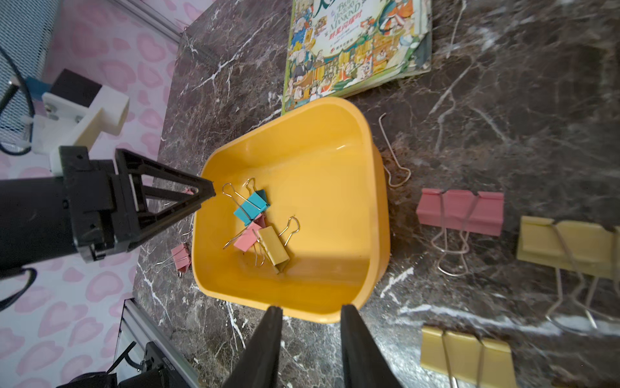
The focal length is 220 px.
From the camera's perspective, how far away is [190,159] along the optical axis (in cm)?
47.9

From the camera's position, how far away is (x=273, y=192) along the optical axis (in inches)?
11.54

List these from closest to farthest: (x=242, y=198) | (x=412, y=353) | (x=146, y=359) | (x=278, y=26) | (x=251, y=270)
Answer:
1. (x=412, y=353)
2. (x=251, y=270)
3. (x=242, y=198)
4. (x=278, y=26)
5. (x=146, y=359)

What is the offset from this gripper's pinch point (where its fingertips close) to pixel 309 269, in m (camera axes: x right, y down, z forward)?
(0.002, 0.026, 0.143)

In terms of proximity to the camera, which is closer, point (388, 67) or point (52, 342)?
point (388, 67)

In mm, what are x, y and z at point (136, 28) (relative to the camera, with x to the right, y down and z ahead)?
(-472, -426, 597)

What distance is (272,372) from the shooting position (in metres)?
0.070

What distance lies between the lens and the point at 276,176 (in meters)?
0.295

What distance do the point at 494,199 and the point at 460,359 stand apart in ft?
0.336

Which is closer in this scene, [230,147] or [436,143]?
[436,143]

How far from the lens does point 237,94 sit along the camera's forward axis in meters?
0.397

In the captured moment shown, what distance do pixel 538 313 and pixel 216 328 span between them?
0.366 metres

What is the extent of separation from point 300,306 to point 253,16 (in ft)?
1.531

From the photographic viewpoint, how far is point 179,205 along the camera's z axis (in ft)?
0.621

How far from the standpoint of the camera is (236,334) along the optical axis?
30.3cm

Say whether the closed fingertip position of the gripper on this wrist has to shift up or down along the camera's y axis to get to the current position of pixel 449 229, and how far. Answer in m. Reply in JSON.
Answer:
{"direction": "up", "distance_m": 0.025}

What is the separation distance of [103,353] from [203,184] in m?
0.689

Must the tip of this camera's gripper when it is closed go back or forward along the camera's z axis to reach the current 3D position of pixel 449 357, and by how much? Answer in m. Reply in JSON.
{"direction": "forward", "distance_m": 0.052}

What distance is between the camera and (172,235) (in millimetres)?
475

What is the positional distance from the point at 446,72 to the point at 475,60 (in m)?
0.020

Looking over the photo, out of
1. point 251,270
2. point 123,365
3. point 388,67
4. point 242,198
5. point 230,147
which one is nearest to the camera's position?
point 388,67

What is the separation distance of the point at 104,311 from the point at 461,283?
79.4 centimetres

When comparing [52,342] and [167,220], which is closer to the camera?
[167,220]

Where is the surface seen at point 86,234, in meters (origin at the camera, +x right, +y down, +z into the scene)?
(-0.135, 0.023, 0.133)

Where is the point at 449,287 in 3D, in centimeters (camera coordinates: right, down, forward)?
(10.8, 6.6, 16.5)

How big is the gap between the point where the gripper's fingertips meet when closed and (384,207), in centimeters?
10.2

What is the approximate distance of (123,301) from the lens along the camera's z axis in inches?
23.37
